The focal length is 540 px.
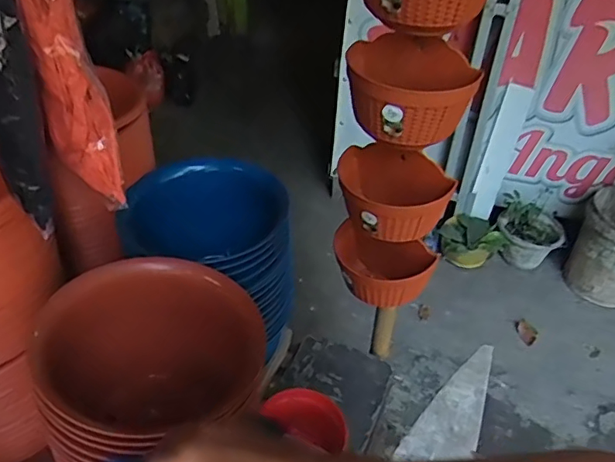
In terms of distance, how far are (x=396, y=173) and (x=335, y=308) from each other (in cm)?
105.7

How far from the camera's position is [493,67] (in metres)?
1.90

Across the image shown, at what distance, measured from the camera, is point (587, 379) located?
1753mm

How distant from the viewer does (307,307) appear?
198.1 centimetres

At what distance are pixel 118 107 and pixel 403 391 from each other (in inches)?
48.23

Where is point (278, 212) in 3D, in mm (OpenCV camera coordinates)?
(-53, -35, 998)

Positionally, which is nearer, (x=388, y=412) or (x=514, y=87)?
(x=388, y=412)

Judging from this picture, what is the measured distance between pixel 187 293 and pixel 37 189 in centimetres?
30.3

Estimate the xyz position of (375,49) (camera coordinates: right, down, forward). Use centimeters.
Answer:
(10.9, -29.0, 87.0)

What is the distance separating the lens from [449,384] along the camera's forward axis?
1755 mm

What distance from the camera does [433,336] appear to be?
6.219 feet

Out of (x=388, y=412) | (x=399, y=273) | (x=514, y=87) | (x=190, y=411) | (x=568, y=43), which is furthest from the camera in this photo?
(x=514, y=87)

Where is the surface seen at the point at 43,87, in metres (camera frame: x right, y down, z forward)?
(-0.259, -0.141, 0.535)

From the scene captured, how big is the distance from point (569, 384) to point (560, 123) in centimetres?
90.6

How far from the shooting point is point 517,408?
170.1cm

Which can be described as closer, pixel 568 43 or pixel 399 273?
pixel 399 273

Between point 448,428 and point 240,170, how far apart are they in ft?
3.59

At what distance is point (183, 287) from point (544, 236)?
1.65 metres

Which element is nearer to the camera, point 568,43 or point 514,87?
point 568,43

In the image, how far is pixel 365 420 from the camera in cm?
117.3

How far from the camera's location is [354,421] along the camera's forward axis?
1.18 metres

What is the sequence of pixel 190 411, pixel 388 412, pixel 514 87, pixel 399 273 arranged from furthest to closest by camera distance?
pixel 514 87
pixel 388 412
pixel 399 273
pixel 190 411

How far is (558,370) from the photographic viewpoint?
179.2 centimetres
